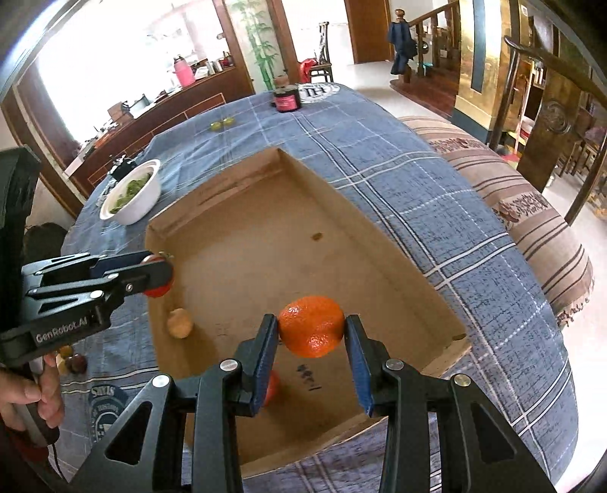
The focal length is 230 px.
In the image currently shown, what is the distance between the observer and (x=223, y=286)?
220 mm

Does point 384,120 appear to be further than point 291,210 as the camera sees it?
Yes

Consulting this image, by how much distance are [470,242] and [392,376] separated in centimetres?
18.1

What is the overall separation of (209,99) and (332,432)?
126.7 cm

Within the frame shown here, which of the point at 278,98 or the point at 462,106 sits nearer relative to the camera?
the point at 278,98

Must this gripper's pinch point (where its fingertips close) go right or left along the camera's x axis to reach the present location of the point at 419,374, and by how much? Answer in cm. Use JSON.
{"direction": "right", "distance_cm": 3.8}

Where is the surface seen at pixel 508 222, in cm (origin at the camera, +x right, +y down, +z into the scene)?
(41.3, -8.0, 34.9)

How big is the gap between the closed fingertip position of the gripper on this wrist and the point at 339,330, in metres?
0.022

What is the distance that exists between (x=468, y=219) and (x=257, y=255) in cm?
22.4

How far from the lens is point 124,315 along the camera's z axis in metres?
0.227

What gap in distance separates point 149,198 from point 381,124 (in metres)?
0.411

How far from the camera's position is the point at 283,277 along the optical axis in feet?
0.701

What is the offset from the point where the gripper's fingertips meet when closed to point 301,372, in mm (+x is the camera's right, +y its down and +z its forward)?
(-7, 49, 34)

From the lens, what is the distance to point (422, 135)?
554 mm

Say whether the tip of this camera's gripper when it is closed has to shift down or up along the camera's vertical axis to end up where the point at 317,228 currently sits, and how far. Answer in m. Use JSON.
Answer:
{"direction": "up", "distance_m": 0.070}

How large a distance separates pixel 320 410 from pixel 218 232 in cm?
22.0

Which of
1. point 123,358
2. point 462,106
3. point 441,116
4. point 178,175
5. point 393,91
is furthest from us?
point 393,91

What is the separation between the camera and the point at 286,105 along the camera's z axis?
43.2 cm

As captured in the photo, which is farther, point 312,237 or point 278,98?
point 278,98

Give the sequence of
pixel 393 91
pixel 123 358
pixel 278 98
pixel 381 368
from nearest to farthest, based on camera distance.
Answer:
pixel 381 368 < pixel 123 358 < pixel 278 98 < pixel 393 91

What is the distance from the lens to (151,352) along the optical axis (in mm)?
193

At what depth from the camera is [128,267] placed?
0.121 metres

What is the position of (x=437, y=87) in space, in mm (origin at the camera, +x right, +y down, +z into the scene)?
(1546, -2075, 1902)

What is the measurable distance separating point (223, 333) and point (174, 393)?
0.136 metres

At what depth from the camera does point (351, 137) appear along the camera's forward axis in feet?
1.064

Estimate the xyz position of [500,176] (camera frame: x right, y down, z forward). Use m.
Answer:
(0.502, -0.220, 0.427)

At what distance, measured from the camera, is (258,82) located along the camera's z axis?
38.69 inches
